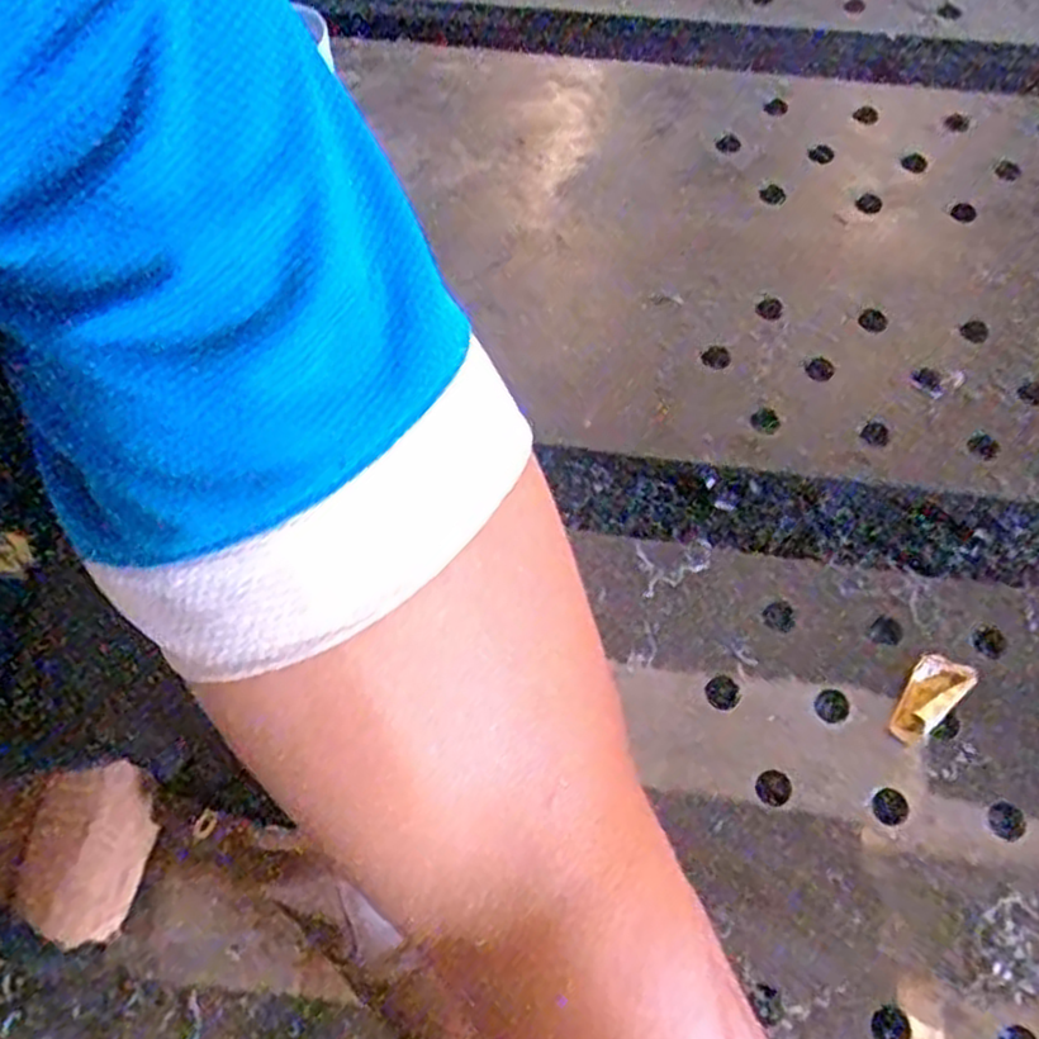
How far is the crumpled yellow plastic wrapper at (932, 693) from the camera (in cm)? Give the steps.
Edges: (968, 665), (898, 740)
True span ~ 7.5 cm
Span in the image = sqrt((968 - 898)**2 + (740 - 665)**2) = 103 px
Focal length ~ 920 px
Distance from the camera = focal length * true span / span in the image = 920 * 7.5 / 103 = 67.0 cm
